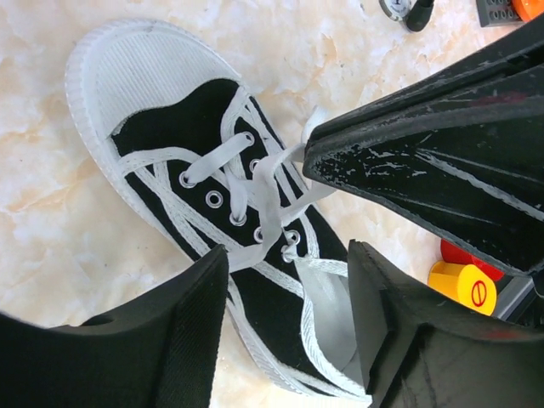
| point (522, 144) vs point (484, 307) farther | point (484, 307) |
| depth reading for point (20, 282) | 18.8 centimeters |
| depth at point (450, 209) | 11.9 centimeters |
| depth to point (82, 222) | 20.1 centimeters |
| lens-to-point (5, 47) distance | 18.8 centimeters |
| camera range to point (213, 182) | 18.4 centimeters |
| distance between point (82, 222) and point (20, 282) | 4.0 centimeters |
